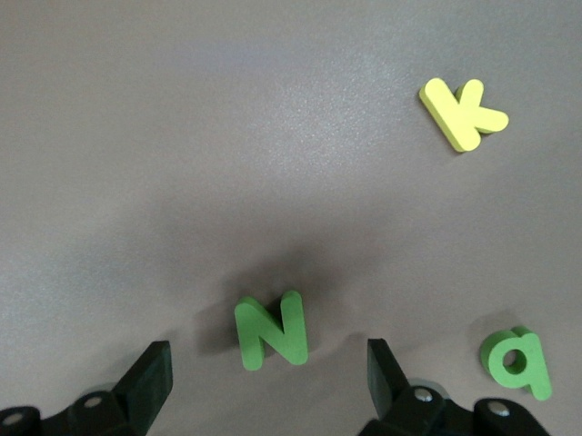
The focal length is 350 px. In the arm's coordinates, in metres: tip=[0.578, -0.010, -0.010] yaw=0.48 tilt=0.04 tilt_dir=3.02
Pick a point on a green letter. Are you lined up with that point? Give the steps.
Green letter: at (257, 327)
Where the gripper would land: (269, 347)
Gap right in the picture ≈ -0.003 m
Gap up in the picture ≈ 0.014 m
Picture right, in the arm's axes = (cos(yaw), sin(yaw)) = (cos(0.48), sin(0.48)) = (0.887, 0.462)
Picture up, in the arm's axes = (-sin(yaw), cos(yaw)) = (-0.462, 0.887)
Move = gap right × picture right + gap up × picture up = -0.003 × (0.887, 0.462) + 0.014 × (-0.462, 0.887) = (-0.009, 0.011) m
New position = tip + move = (0.578, -0.010) + (-0.009, 0.011) = (0.569, 0.001) m
Length of the move = √((-0.009)² + 0.011²) = 0.014 m
Lined up (within 0.02 m)? 0.014 < 0.02, so yes
